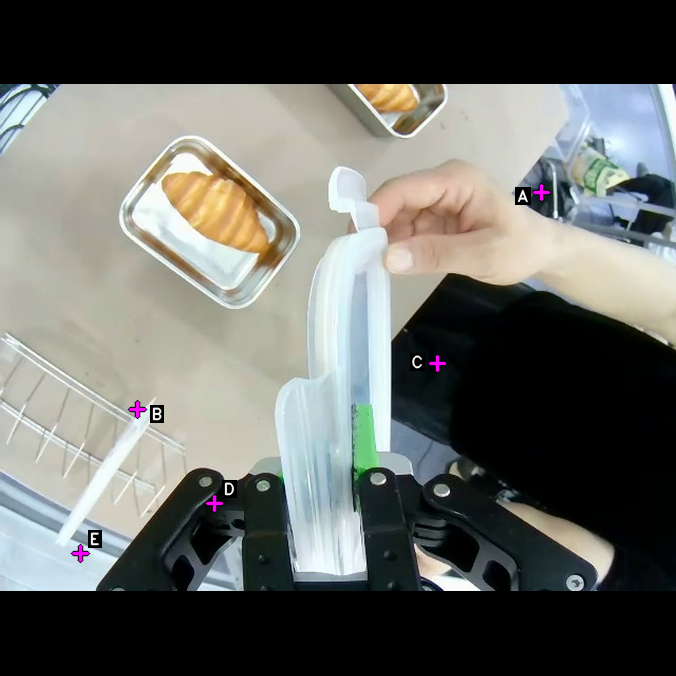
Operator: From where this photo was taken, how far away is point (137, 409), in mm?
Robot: ~457 mm
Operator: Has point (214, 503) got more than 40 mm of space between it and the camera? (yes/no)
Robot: yes
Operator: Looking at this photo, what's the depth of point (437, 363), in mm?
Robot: ~711 mm
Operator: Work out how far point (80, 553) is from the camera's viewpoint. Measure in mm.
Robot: ~1255 mm
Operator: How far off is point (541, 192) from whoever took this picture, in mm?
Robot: ~1827 mm
